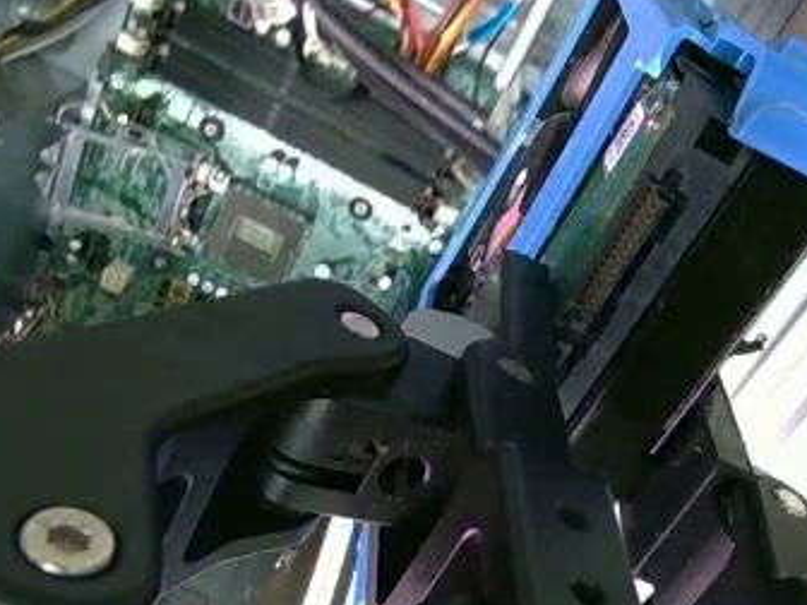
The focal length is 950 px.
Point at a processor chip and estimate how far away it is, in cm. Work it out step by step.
Position in the image: (255, 236)
Endpoints: (216, 214), (294, 258)
Apparent size = sqrt((294 - 216)**2 + (258 - 214)**2) = 90 px
Physical size ~ 4.1 cm
Depth = focal length * physical size / apparent size = 950 * 4.1 / 90 = 43.3 cm
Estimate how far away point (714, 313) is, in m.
0.130
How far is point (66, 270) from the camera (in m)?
0.468
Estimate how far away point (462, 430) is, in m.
0.109
